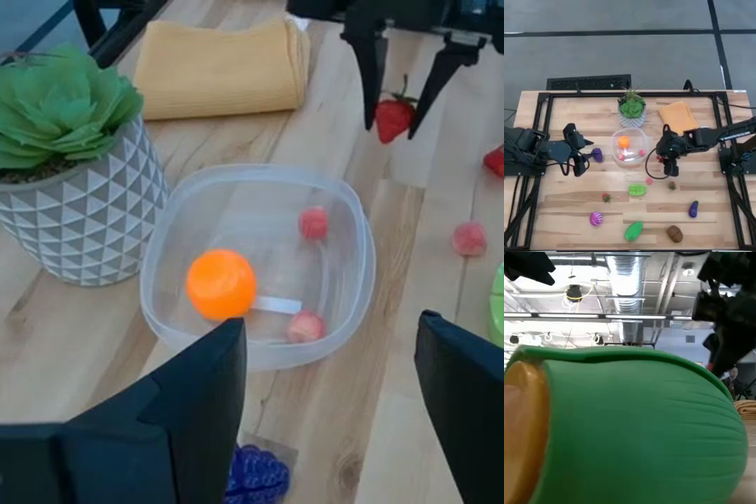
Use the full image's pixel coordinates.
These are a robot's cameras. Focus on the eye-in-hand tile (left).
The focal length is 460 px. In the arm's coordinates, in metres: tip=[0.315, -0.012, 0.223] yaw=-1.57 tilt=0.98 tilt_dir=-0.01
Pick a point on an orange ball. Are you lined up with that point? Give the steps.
Orange ball: at (221, 282)
Going straight down, the gripper lands at: (299, 494)
Offset right in the picture ~ -0.055 m
Offset up in the picture ~ 0.131 m
Picture right, in the arm's axes = (cos(yaw), sin(yaw)) = (cos(-1.57), sin(-1.57)) = (0.001, -1.000)
Picture up, in the arm's axes = (-sin(yaw), cos(yaw)) = (1.000, 0.001)
Move = offset right * picture right + offset up * picture up = -0.055 * (0.001, -1.000) + 0.131 * (1.000, 0.001) = (0.131, 0.055) m
Goal = tip + move = (0.315, -0.012) + (0.131, 0.055) = (0.446, 0.043) m
Distance to move = sqrt(0.131**2 + 0.055**2) = 0.142 m
Lined up (within 0.02 m)? 0.142 >= 0.02, so no
